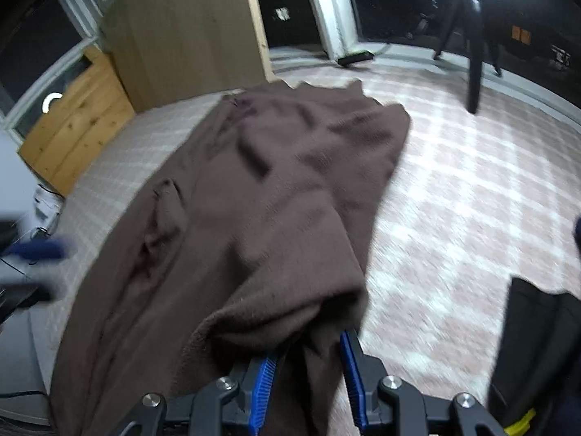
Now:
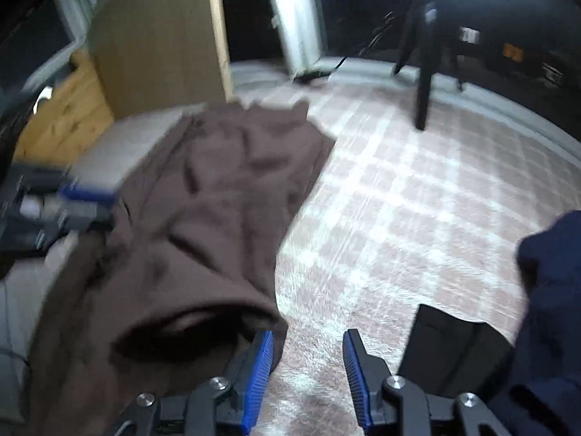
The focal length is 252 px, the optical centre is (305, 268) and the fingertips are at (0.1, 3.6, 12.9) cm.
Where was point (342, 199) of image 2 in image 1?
[423, 177]
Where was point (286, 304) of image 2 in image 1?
[389, 280]
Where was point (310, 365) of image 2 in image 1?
[421, 341]
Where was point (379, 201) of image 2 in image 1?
[457, 179]
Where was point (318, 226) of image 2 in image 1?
[407, 203]
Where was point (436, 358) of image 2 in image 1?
[528, 324]
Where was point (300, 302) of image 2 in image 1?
[403, 278]
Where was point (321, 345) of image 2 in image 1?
[430, 320]
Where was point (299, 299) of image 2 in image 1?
[402, 275]
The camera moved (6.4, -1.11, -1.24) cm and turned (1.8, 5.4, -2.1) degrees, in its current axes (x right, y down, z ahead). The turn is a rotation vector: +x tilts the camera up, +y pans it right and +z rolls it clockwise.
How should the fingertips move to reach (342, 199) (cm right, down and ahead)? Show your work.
In image 1: (423, 177)
Lens distortion: too large to triangulate
Depth ≈ 25.3 cm
Right of the camera ≈ 3.8 cm
Down from the camera ≈ -7.2 cm
From the fingertips = (right, down, depth) - fingertips = (3.8, -7.2, 25.3) - (0.1, 3.6, 12.9) = (3.7, -10.8, 12.4) cm
If I closed now, would that point be between the fingertips? no
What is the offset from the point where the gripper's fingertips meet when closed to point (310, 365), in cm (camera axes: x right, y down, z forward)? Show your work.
In image 1: (421, 341)
Lens distortion: too large to triangulate
Depth ≈ 18.2 cm
Right of the camera ≈ 0.3 cm
Down from the camera ≈ 7.3 cm
From the fingertips = (right, down, depth) - fingertips = (0.3, 7.3, 18.2) - (0.1, 3.6, 12.9) = (0.2, 3.7, 5.3) cm
If I closed now, would that point be between the fingertips? no
